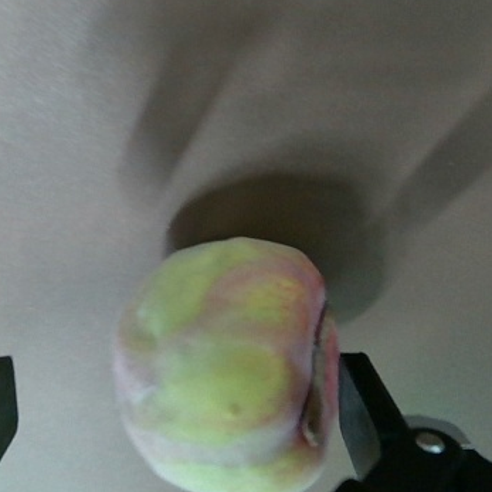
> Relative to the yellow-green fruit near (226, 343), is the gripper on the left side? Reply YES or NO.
YES
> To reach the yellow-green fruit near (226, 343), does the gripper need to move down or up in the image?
up
